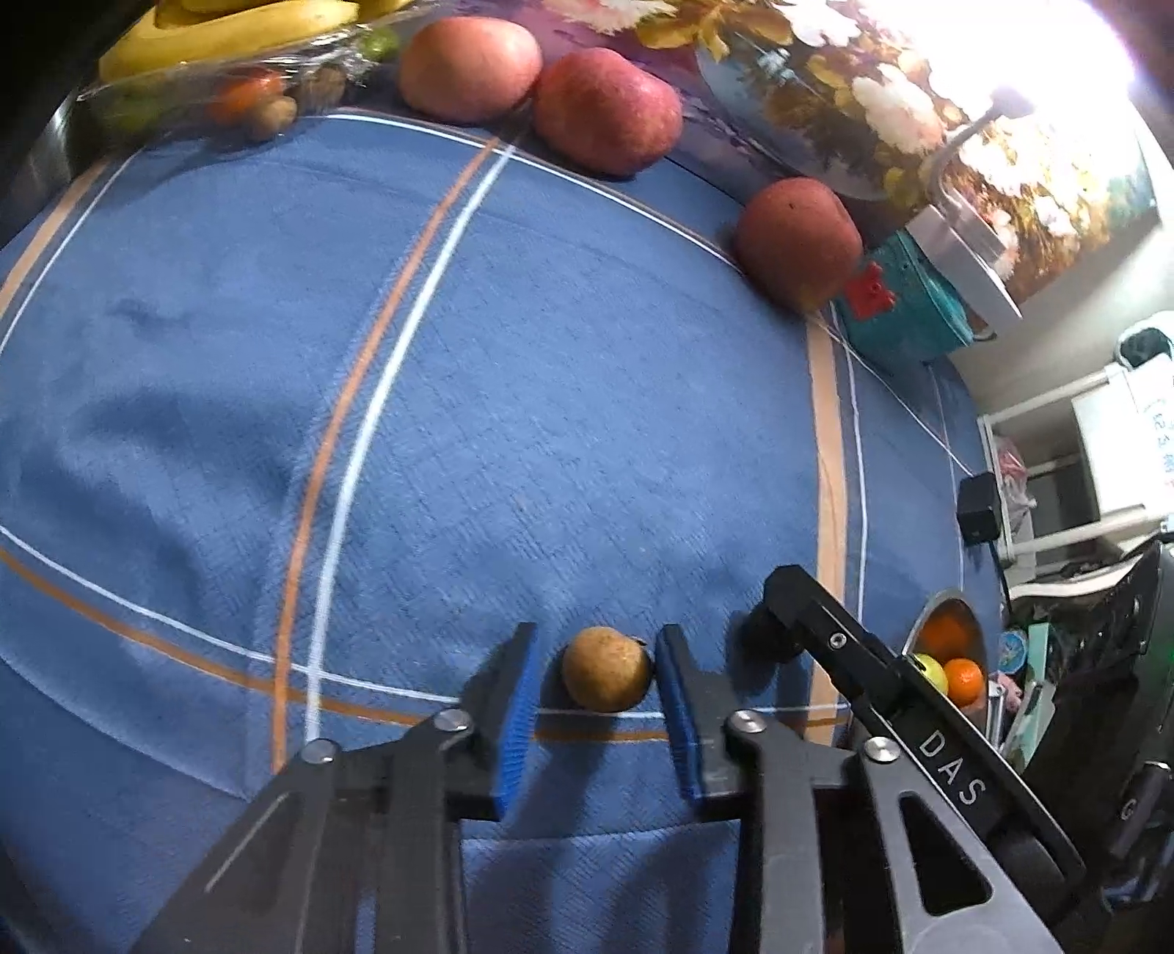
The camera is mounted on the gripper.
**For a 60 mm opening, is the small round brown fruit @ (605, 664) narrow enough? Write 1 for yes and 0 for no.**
1

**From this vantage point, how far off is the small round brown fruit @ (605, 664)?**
roughly 115 mm

